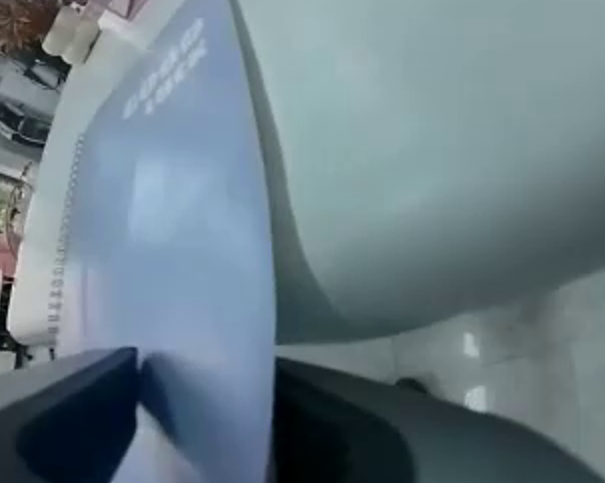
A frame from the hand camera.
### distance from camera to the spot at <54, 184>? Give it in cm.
The spot at <54, 184> sits about 30.6 centimetres away.

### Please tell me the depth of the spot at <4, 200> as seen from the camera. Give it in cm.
Close to 289.5 centimetres.

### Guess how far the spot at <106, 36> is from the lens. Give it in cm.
The camera is 32.1 centimetres from the spot at <106, 36>.

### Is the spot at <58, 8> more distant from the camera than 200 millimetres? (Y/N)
Y

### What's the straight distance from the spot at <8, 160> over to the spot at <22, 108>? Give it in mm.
They're about 937 millimetres apart.

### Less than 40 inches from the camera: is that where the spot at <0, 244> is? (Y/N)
N

